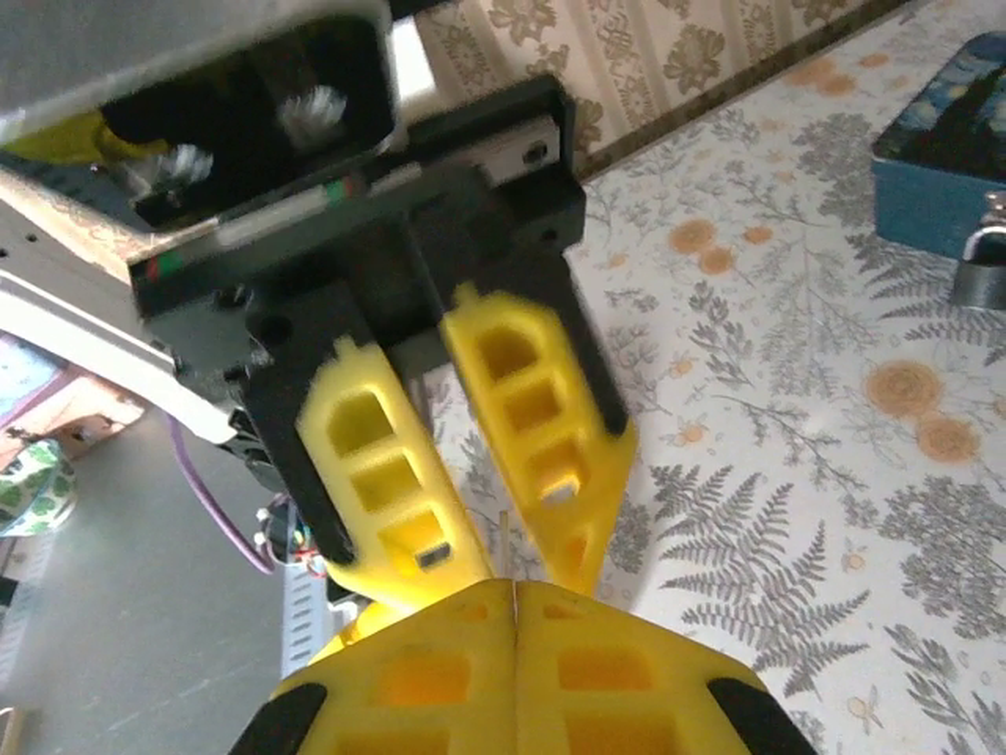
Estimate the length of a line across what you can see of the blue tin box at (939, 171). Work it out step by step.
Physical span ≈ 12.0 cm
Edge pixels: (939, 73), (939, 254)
Apparent span = 254 - 73 = 181 px
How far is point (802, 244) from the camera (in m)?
0.473
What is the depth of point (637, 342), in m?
0.492
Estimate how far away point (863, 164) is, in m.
0.491
